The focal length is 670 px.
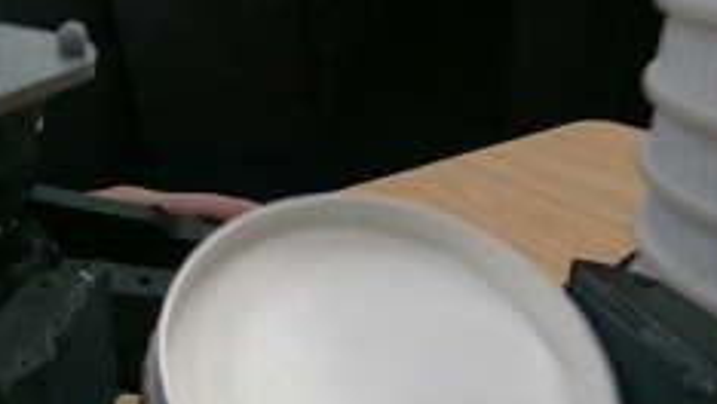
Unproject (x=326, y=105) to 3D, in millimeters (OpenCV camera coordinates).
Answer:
(-68, -189, 1344)

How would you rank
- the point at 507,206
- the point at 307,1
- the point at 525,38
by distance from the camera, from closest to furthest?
the point at 507,206
the point at 307,1
the point at 525,38

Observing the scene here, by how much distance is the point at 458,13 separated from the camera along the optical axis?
4.715 feet

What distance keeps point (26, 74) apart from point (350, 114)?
4.171ft

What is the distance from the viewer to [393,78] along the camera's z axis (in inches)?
55.34

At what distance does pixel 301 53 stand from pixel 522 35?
19.77 inches

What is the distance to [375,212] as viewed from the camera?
7.8 cm

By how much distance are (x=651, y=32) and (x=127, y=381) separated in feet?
5.029

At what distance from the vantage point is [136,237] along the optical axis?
0.167m

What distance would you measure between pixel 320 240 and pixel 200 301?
1.5cm

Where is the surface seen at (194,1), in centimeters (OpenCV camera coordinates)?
(-29.0, -35.0, 117.4)

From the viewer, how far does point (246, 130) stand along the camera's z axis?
127.8 centimetres

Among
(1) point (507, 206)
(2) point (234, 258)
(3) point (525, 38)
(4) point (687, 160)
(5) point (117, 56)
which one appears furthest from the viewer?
(3) point (525, 38)

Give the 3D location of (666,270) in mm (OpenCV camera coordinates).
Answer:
(54, 13, 124)

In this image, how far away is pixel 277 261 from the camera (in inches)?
2.87

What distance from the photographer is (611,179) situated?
548 mm

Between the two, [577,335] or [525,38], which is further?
[525,38]

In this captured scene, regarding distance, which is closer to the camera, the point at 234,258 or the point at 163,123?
the point at 234,258

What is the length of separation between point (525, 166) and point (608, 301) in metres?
0.526

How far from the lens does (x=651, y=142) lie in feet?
0.428

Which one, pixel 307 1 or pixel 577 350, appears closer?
pixel 577 350

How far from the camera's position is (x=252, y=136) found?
4.219 ft

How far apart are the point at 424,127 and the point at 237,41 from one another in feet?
1.513
